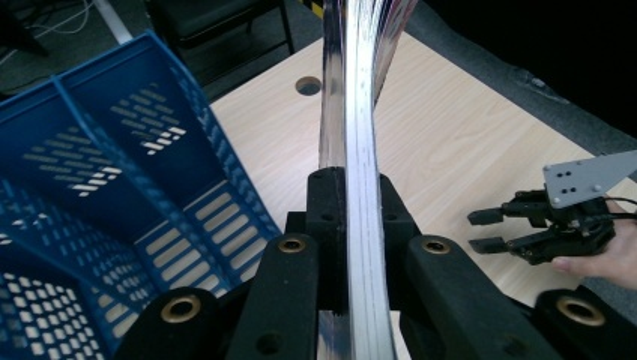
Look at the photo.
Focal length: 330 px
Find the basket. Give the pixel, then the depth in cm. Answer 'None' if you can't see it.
(113, 195), 39 cm
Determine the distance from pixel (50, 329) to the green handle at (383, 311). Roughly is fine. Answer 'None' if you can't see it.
None
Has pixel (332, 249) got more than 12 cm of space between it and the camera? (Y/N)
N
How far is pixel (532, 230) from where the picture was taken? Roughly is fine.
That's 47 cm.
